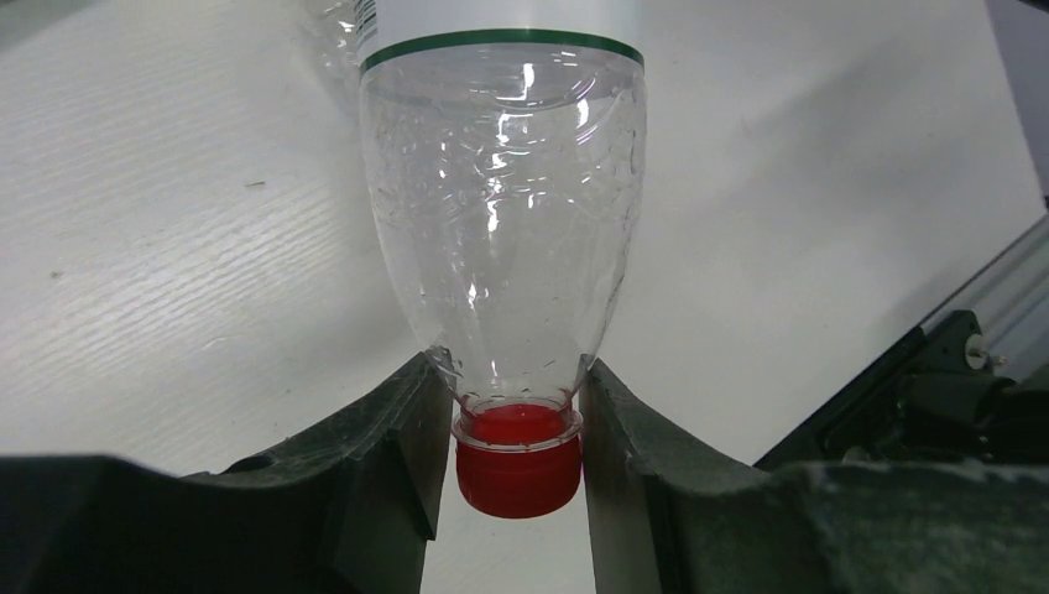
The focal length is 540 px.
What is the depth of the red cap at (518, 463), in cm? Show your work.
Physical span: about 2.1 cm
Edge pixels: (518, 405), (518, 517)
Span in pixels = 517 - 405 = 112 px
Distance = focal length * physical span / span in pixels = 540 * 2.1 / 112 = 10.1 cm
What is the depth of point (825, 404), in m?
0.403
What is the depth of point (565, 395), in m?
0.110
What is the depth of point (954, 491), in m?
0.032
